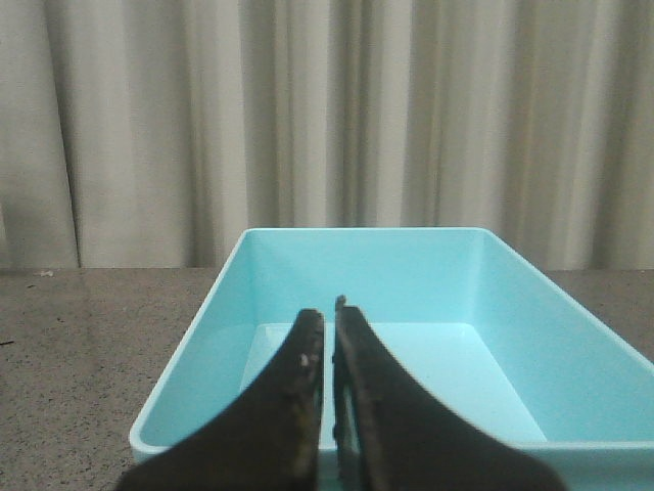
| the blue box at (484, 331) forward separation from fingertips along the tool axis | 0.305 meters |
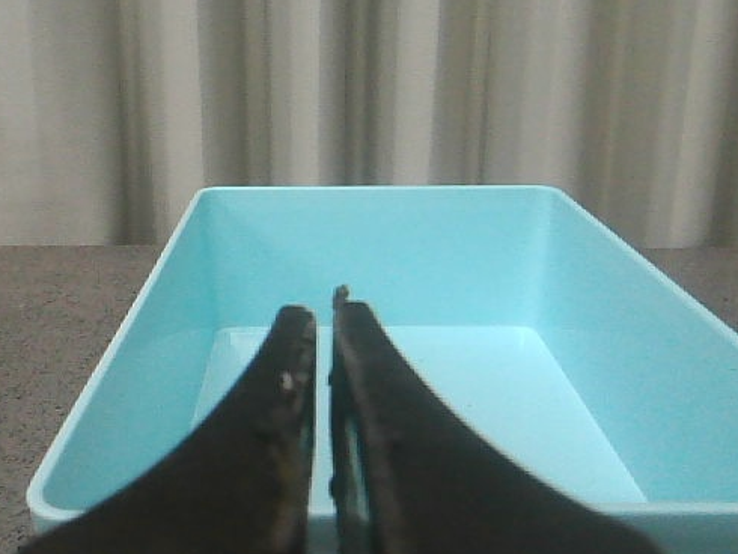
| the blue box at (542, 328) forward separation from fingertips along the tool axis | 0.323 meters |
